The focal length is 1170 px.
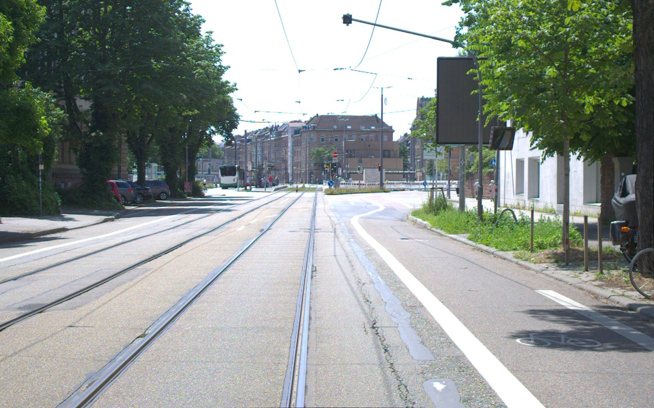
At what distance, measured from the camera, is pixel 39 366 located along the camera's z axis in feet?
31.3

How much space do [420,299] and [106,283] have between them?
5.12m

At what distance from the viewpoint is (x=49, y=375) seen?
9101 millimetres

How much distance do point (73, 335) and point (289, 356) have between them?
2419mm

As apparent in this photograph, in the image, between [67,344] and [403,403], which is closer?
[403,403]

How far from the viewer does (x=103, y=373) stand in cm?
934

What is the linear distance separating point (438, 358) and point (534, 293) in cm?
639

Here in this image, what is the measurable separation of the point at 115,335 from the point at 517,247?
1533 centimetres

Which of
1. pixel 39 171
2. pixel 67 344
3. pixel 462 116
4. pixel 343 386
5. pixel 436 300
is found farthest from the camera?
pixel 39 171

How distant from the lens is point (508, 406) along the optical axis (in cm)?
806

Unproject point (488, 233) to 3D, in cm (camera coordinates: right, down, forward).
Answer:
(423, 86, 3006)

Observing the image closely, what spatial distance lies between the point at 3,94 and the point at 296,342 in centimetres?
2555

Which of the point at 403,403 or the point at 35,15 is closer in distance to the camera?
the point at 403,403

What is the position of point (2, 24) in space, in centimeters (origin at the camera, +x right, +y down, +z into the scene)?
(-869, -472, 3147)

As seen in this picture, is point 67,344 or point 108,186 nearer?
point 67,344

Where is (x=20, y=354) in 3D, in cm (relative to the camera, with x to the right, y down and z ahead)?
(-265, 133, 1014)

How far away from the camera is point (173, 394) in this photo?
27.8 ft

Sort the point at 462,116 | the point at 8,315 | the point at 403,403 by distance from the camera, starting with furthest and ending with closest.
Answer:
the point at 462,116
the point at 8,315
the point at 403,403

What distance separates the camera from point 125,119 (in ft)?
198

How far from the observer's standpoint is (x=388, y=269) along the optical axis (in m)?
20.0

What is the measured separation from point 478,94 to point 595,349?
101ft

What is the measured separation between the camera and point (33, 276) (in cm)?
1866

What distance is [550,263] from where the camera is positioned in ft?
71.3
